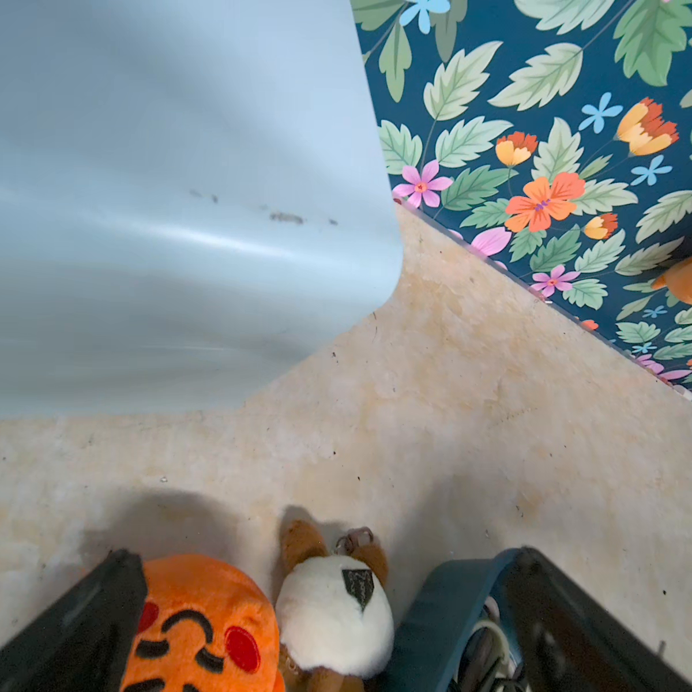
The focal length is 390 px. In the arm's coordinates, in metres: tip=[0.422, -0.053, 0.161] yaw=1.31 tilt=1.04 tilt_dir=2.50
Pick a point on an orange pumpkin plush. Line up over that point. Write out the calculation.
Orange pumpkin plush: at (206, 640)
Going straight down, the gripper lands at: (208, 561)
Offset right in the picture ≈ -0.001 m
Offset up in the picture ≈ -0.026 m
Picture right, in the arm's axes = (cos(yaw), sin(yaw)) = (cos(1.31), sin(1.31)) = (0.258, 0.966)
Picture up, in the arm's axes = (-sin(yaw), cos(yaw)) = (-0.966, 0.258)
Move = offset right × picture right + offset up × picture up = -0.001 × (0.258, 0.966) + (-0.026) × (-0.966, 0.258) = (0.025, -0.008) m
New position = tip + move = (0.422, -0.053) + (0.025, -0.008) = (0.447, -0.061) m
Length of the move = √(0.025² + (-0.008)²) = 0.026 m
Already lined up (within 0.02 m)? 0.026 ≥ 0.02, so no
